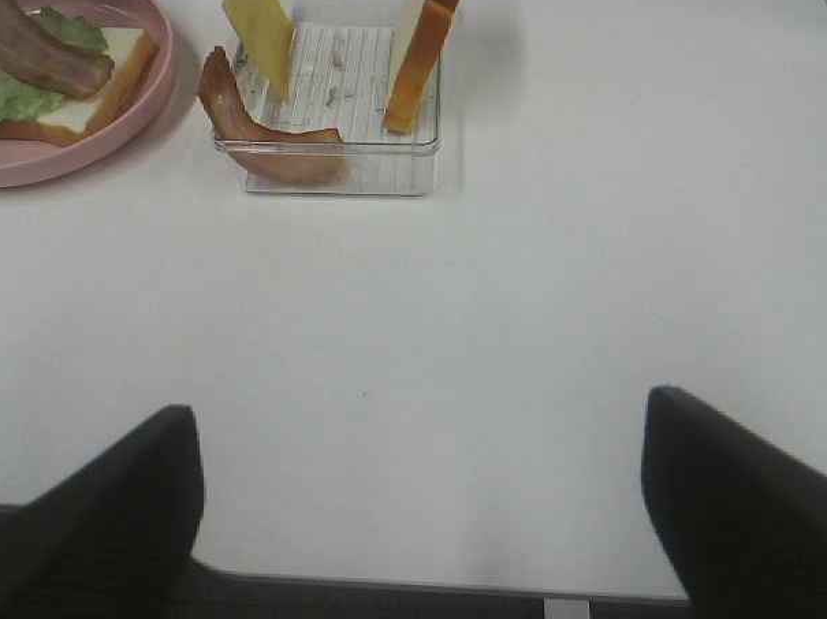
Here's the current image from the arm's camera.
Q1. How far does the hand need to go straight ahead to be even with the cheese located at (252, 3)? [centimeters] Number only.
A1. 38.7

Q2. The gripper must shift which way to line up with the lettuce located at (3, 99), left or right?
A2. left

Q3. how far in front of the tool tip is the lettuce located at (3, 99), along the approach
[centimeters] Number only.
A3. 35.4

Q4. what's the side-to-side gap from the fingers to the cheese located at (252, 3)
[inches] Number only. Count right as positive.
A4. -3.8

